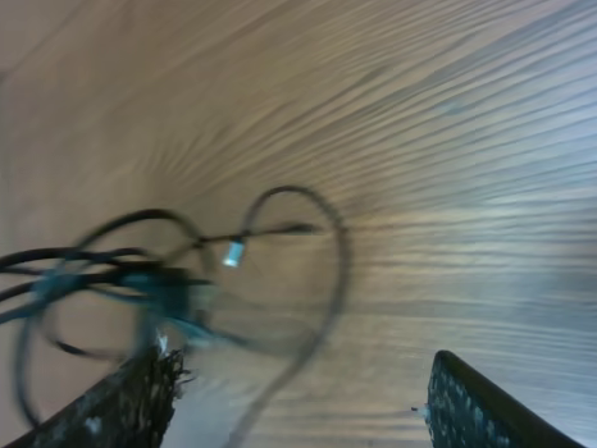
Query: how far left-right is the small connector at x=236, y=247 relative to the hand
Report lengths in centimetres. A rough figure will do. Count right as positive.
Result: -8
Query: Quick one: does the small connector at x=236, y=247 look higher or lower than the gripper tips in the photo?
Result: higher
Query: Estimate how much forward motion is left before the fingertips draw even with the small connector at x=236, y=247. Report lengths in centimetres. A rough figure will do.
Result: 32
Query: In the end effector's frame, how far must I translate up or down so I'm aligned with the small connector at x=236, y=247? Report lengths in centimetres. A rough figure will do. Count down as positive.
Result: 15
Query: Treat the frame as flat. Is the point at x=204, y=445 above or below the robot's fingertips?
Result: below
